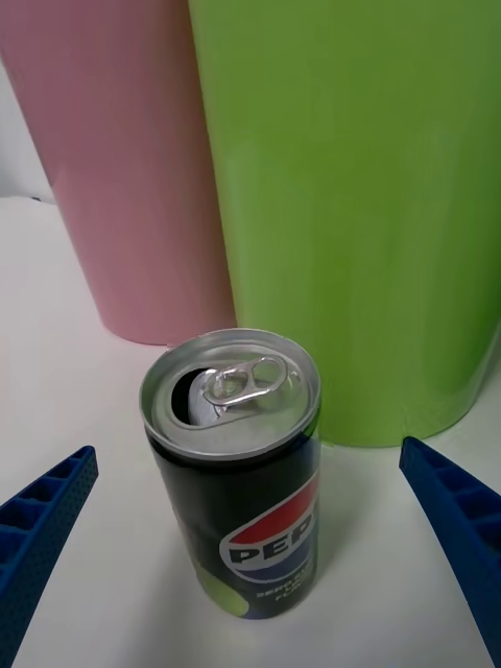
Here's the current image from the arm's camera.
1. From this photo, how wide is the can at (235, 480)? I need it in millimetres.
47 mm
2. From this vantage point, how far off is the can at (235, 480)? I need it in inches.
Estimated at 4.0 in.
